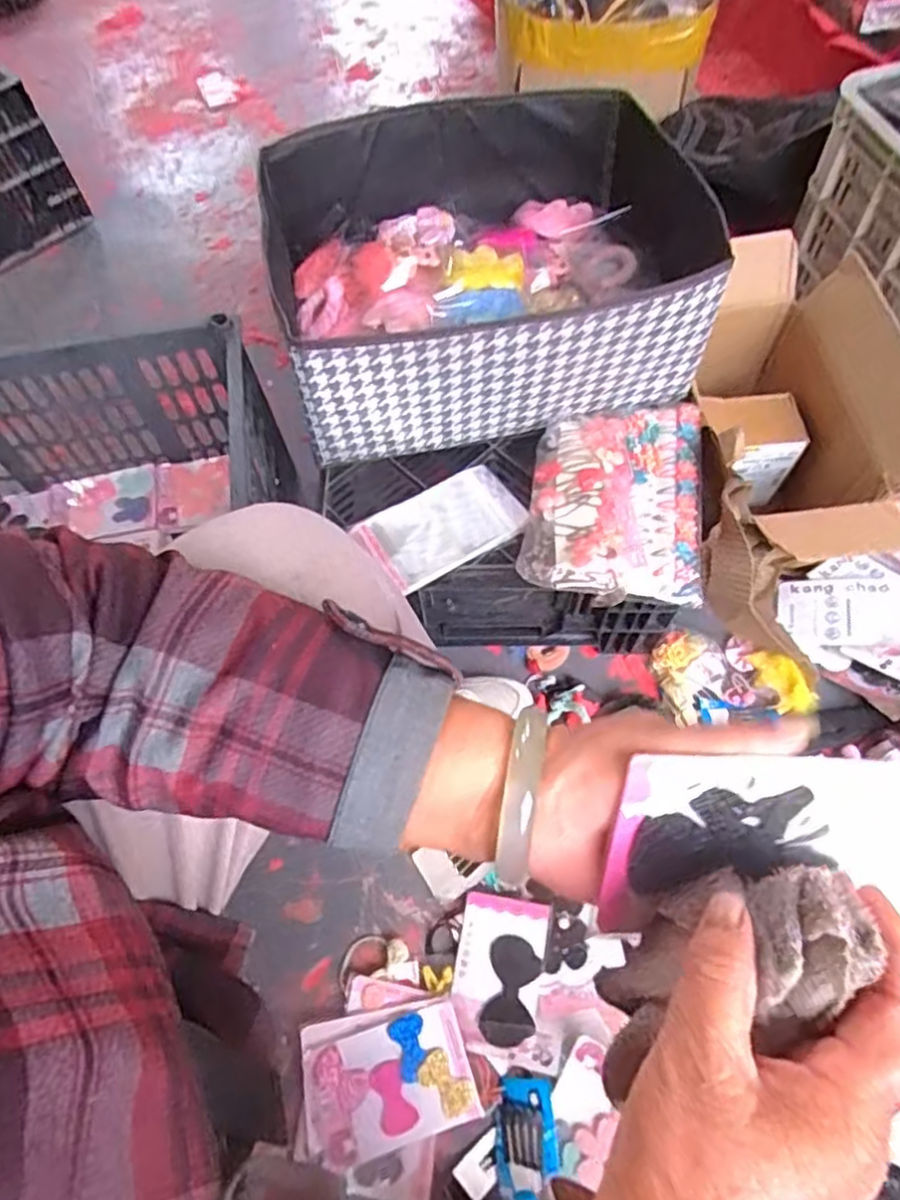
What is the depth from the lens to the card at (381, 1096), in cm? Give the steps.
Opposite edges: (303, 1108), (470, 1065)
True size across the line of sight: about 15.6 cm
Apparent size = sqrt((470 - 303)^2 + (1108 - 1065)^2) = 172 px
Focal length: about 690 px
Depth = focal length * true size / apparent size = 690 * 15.6 / 172 = 62.6 cm
